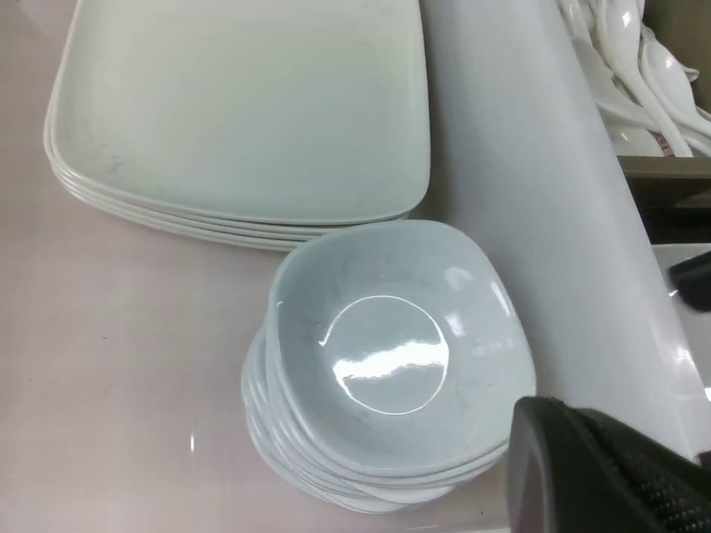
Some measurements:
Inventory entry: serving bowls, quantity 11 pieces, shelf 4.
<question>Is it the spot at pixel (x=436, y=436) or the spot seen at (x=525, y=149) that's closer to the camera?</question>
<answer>the spot at pixel (x=436, y=436)</answer>
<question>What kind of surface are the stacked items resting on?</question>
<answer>They are resting on a smooth, glossy, pinkish-beige surface.</answer>
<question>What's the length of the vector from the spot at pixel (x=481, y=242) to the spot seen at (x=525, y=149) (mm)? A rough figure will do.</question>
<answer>71 mm</answer>
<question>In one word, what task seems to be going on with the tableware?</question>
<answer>Stacking</answer>
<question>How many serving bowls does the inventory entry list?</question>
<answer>The entry lists 11 pieces.</answer>
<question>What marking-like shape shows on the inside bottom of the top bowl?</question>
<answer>A bright ring outline</answer>
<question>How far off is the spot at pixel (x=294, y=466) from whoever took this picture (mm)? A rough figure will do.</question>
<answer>328 mm</answer>
